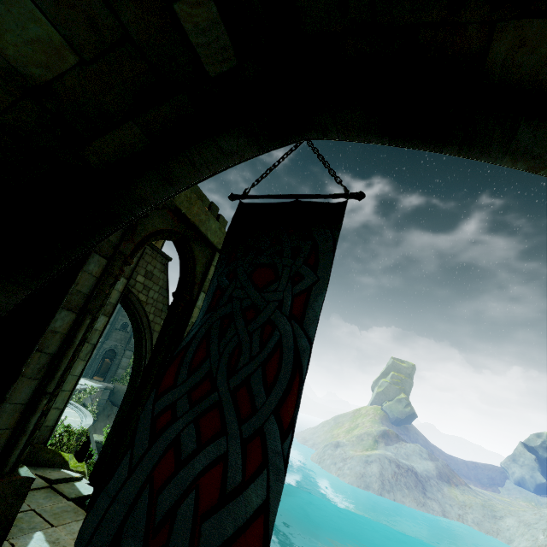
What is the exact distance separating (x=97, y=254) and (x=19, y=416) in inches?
119

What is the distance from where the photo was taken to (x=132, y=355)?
31.6 meters

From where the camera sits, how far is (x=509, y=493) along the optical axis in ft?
164

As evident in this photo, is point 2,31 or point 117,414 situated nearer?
point 2,31

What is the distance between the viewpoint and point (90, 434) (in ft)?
38.0

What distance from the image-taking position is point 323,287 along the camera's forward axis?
9.30ft

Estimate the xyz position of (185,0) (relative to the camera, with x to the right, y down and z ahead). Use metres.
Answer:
(-0.89, -2.76, 2.76)

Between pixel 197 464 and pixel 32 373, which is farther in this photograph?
pixel 32 373

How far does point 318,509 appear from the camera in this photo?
111ft

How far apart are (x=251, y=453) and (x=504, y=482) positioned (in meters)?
77.7

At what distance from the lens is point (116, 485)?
230cm

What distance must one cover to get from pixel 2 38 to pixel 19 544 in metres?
7.22

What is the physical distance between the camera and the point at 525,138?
2320 millimetres

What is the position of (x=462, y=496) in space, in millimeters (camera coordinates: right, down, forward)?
(26346, 30985, 38062)

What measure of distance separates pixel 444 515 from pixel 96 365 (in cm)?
4639

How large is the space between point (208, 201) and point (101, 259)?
379cm

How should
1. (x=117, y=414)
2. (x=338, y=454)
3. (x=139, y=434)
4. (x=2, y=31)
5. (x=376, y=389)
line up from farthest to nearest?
(x=376, y=389) → (x=338, y=454) → (x=117, y=414) → (x=2, y=31) → (x=139, y=434)

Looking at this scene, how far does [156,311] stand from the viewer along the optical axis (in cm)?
1198

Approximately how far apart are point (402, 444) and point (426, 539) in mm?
18278

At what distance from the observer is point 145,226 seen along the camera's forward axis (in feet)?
21.7

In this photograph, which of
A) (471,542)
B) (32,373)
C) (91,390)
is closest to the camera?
(32,373)

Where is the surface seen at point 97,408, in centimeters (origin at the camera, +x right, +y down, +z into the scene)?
(-1651, 1259, 2558)
